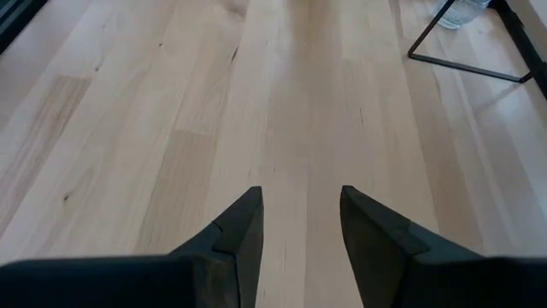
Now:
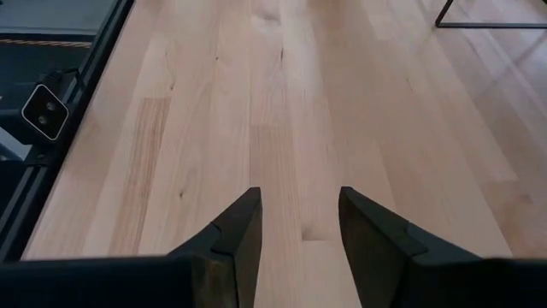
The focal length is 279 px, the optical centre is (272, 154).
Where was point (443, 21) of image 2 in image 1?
[415, 53]
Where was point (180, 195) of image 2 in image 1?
[65, 199]
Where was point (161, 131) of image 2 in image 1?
[68, 118]
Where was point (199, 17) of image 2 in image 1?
out of view
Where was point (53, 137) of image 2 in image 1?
out of view
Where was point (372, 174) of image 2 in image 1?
[291, 209]
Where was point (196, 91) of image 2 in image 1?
[123, 77]
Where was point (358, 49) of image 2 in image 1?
[319, 64]
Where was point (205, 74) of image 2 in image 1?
[141, 61]
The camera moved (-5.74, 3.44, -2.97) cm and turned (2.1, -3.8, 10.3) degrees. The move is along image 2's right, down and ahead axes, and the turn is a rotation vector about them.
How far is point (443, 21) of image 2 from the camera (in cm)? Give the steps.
Match in image 1: (415, 53)
Lens distortion: small
Corrected for the turn = (415, 53) rotated by (-2.1, 3.8, -10.3) degrees = (417, 35)
Parallax in x = 417 - 443 = -26 px
Pixels from centre = 417 - 272 = 145 px
Depth = (focal length × move right - pixels from centre × move ahead) / parallax = (279 × (-5.74) - 145 × (-2.97)) / (-26) = (-1601.46 - (-430.65)) / (-26) = -1170.81 / (-26) = 45.0 cm
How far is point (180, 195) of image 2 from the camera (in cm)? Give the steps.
Match in image 1: (65, 199)
Lens distortion: small
Corrected for the turn = (65, 199) rotated by (-2.1, 3.8, -10.3) degrees = (102, 241)
Parallax in x = 102 - 180 = -78 px
Pixels from centre = 102 - 272 = -170 px
Depth = (focal length × move right - pixels from centre × move ahead) / parallax = (279 × (-5.74) - (-170) × (-2.97)) / (-78) = (-1601.46 - 504.9) / (-78) = -2106.36 / (-78) = 27.0 cm
